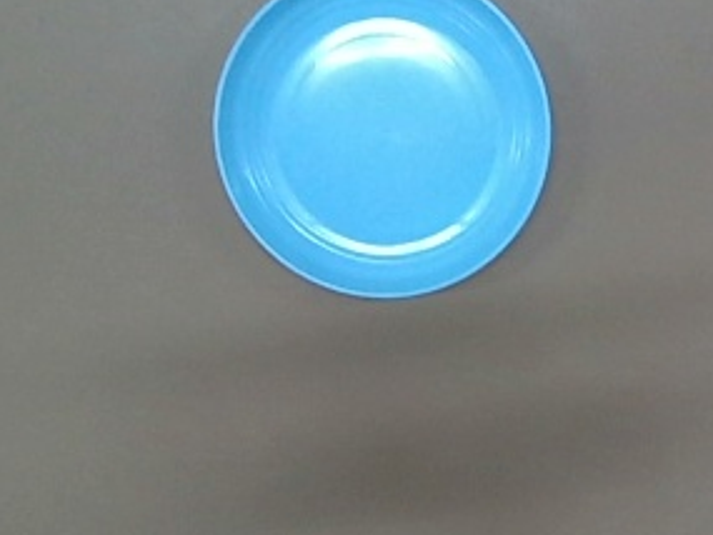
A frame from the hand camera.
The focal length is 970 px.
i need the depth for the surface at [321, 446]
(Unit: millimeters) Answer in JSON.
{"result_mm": 644}
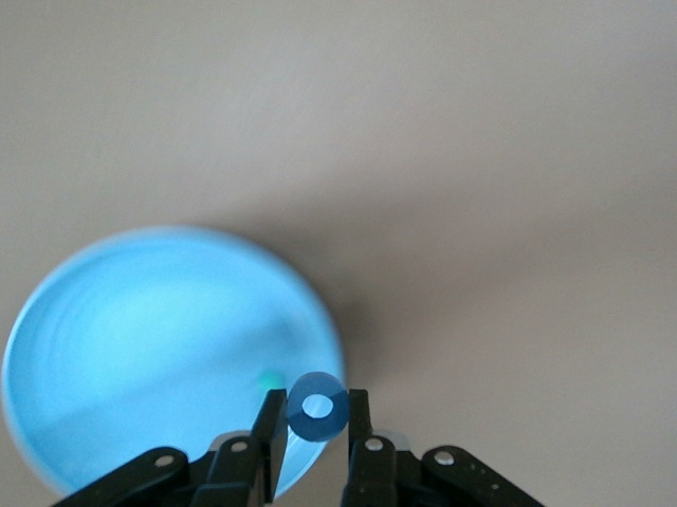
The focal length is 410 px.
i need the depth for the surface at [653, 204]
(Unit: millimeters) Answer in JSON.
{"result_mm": 287}
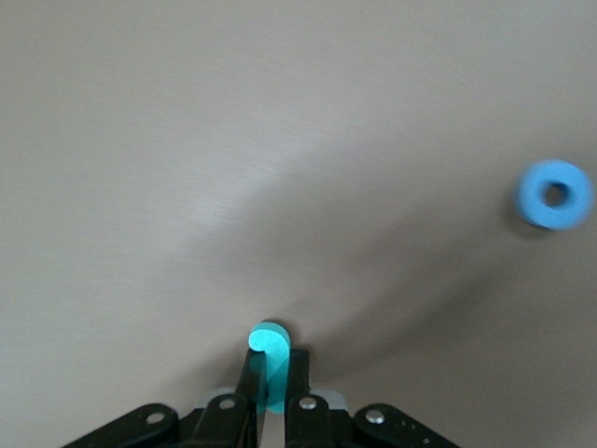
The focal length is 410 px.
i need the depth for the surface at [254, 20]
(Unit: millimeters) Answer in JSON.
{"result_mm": 157}
